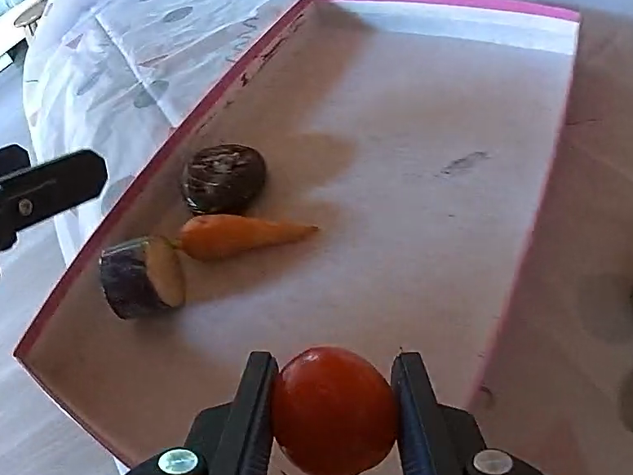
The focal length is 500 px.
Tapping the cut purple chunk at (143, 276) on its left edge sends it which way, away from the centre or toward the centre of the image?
Toward the centre
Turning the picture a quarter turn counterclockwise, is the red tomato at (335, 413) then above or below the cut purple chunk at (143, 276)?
Above
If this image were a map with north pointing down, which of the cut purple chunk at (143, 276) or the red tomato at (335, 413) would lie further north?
The red tomato
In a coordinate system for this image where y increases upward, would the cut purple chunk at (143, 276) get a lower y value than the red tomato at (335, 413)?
No
